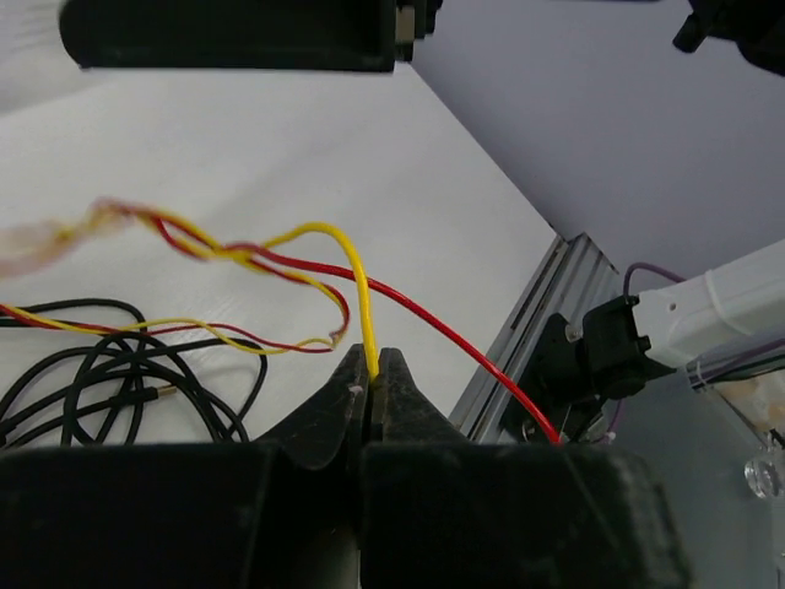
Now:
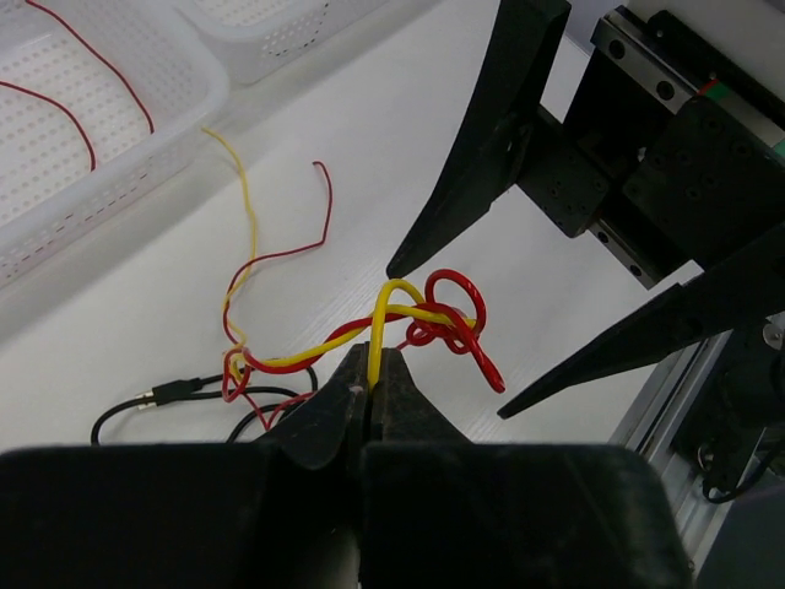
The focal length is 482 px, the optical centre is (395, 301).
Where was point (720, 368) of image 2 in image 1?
[537, 355]
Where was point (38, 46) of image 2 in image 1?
out of view
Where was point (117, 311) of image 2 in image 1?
out of view
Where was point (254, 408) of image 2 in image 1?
[58, 351]
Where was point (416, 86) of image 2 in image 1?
hidden
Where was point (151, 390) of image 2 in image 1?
out of view
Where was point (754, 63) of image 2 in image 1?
out of view
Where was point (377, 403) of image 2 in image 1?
on the gripper
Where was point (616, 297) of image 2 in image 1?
[455, 287]
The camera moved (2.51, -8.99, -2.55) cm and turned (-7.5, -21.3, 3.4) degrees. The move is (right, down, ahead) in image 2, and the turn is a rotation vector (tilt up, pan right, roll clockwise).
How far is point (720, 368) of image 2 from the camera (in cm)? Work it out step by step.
In image 1: (537, 355)
Lens distortion: small
With the camera's turn undone = (537, 355) rotated by (7.5, 21.3, -3.4) degrees = (768, 279)
Disparity in y = 279 - 368 = -89 px
Pixels from centre = 279 - 301 = -22 px
Depth = (focal length * move down - pixels from centre * move ahead) / disparity = (482 * (-8.99) - (-22) * (-2.55)) / (-89) = (-4333.18 - 56.1) / (-89) = -4389.28 / (-89) = 49.3 cm
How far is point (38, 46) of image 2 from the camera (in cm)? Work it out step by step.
In image 1: out of view, so can't triangulate
Depth by eye: about 44.6 cm
